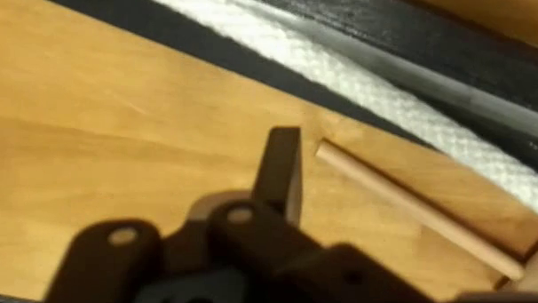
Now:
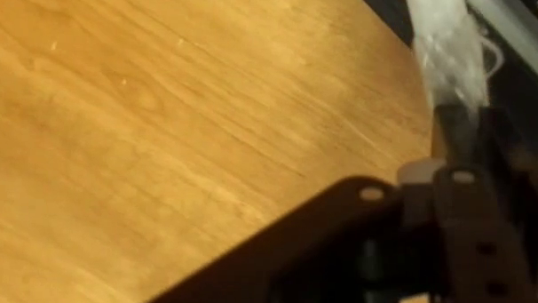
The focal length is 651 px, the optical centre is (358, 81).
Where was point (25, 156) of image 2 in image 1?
out of view
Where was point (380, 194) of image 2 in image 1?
on the gripper
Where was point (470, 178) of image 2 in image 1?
on the gripper
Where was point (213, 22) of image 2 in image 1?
out of view
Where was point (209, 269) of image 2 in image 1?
on the gripper
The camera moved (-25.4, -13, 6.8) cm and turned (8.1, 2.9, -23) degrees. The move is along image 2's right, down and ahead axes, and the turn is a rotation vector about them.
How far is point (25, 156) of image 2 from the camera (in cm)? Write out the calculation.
Same point in image 1: out of view, so can't triangulate
Estimated depth: about 33.6 cm
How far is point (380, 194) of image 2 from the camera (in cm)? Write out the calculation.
Same point in image 1: it moves with the camera, so can't triangulate
Estimated depth: about 11.9 cm
